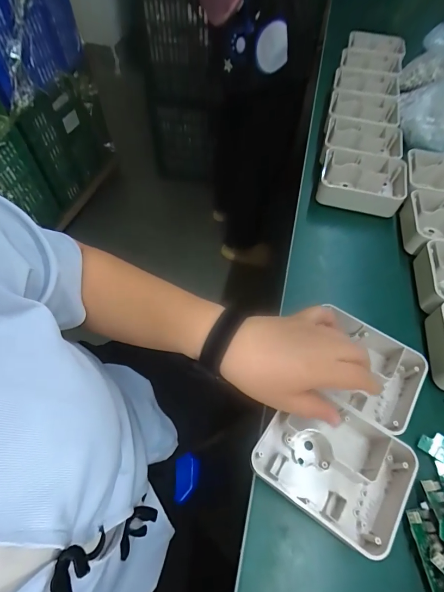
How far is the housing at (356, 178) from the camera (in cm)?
51.1
